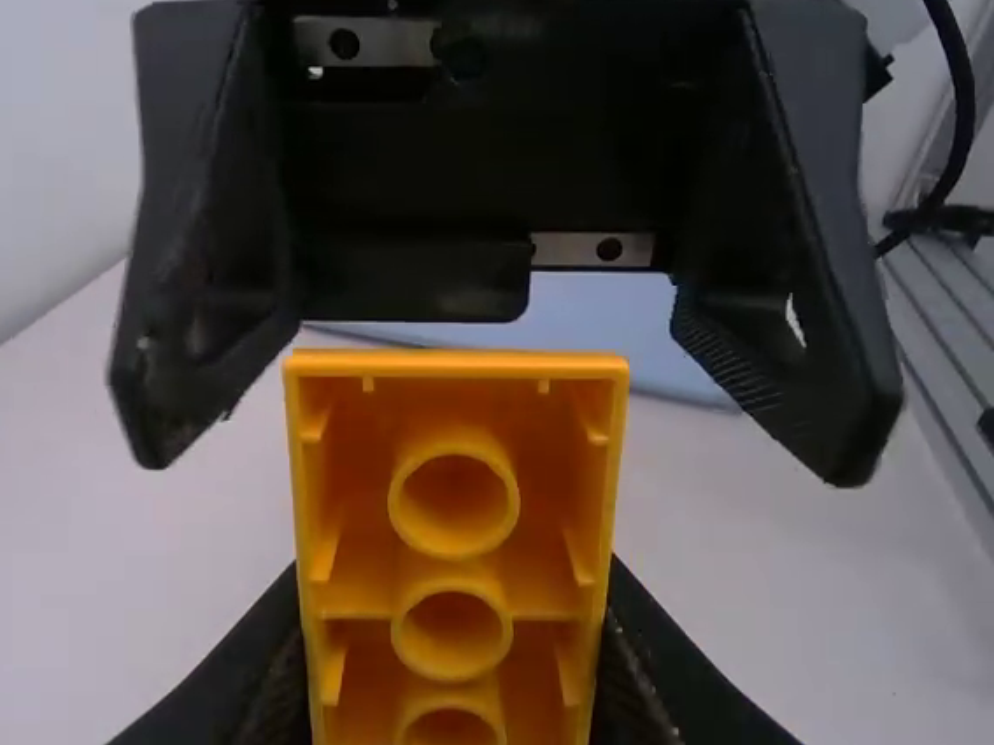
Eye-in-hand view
Question: how much sideways and how much vertical for the gripper to target the block at <453, 537>
Answer in centimeters. Digits only. Count left and up as positive.
Answer: [0.0, 2.4]

Question: Find the depth of the block at <453, 537>. Answer in centimeters. Digits only.
Answer: 6.9

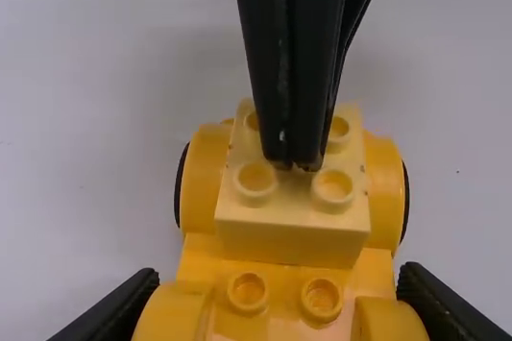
Question: how much sideways and how much vertical for the gripper to target the pale yellow block at <292, 222>
Answer in centimeters. Digits only. Positive means left and up.
Answer: [-0.3, 2.7]

Question: Find the depth of the pale yellow block at <292, 222>. Answer in centimeters. Digits only.
Answer: 7.5

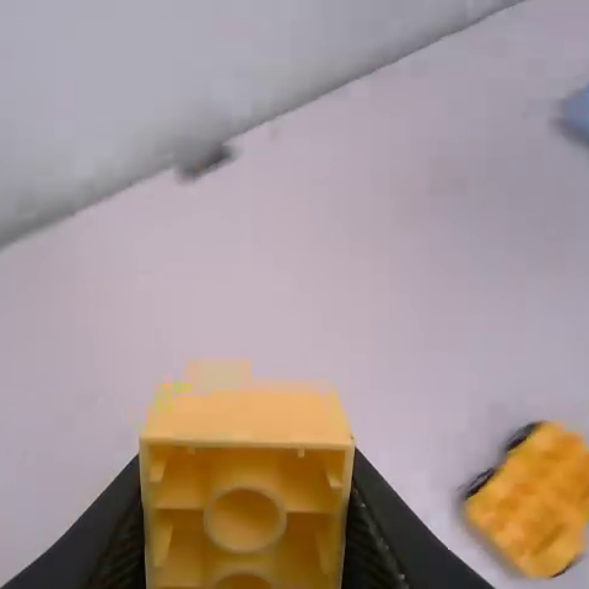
Question: how much sideways and how much vertical for the gripper to target the yellow block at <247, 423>
Answer in centimeters. Digits only. Count left and up as positive.
Answer: [0.0, 2.3]

Question: Find the depth of the yellow block. Answer in centimeters. Digits only.
Answer: 7.3

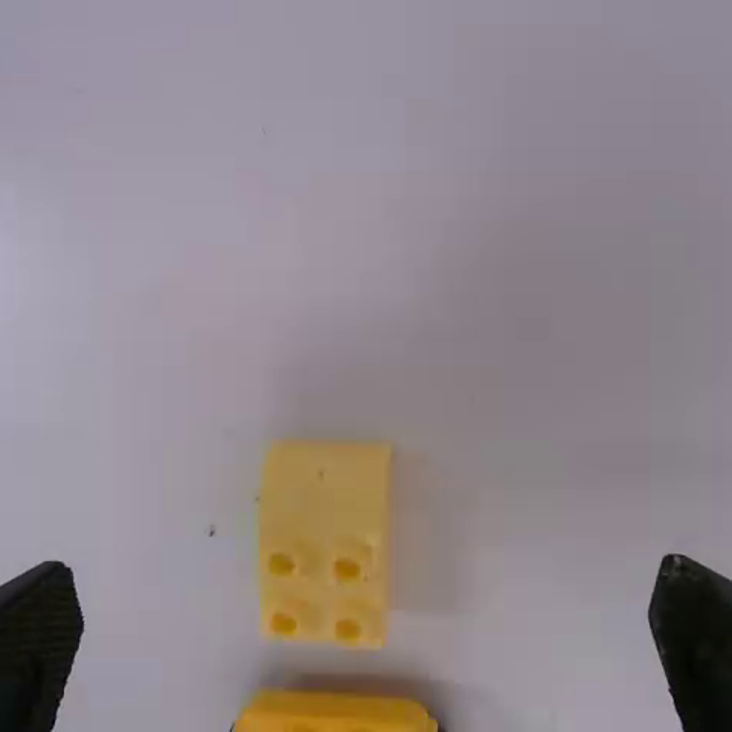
Question: Find the depth of the pale yellow block at <324, 534>. Answer in centimeters. Digits only.
Answer: 13.6

